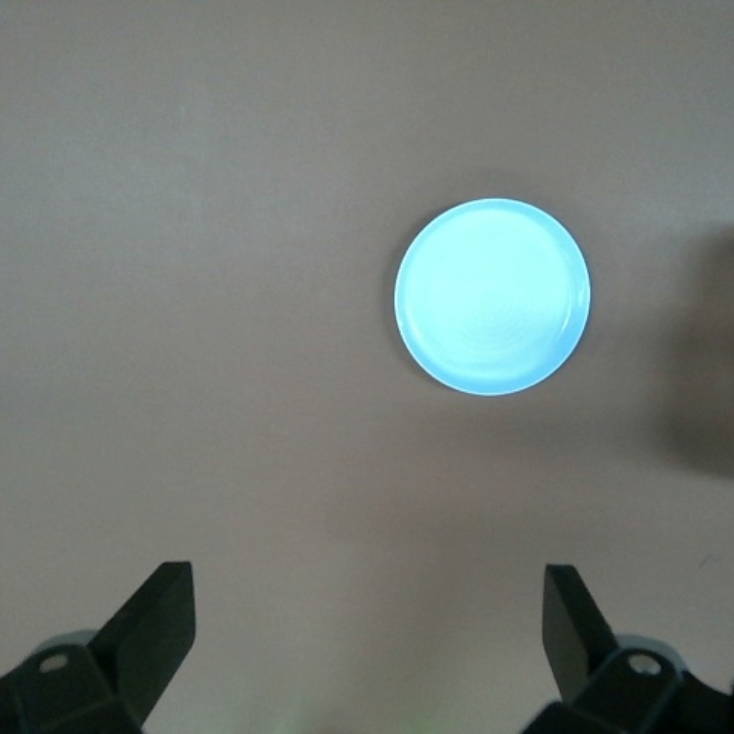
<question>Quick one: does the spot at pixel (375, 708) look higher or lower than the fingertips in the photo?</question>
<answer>lower</answer>
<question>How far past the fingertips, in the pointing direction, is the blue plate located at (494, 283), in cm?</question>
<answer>42.0 centimetres</answer>
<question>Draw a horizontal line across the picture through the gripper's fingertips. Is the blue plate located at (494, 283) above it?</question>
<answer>yes</answer>
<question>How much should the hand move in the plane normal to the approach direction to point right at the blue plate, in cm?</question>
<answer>9.6 centimetres right, 11.3 centimetres up</answer>
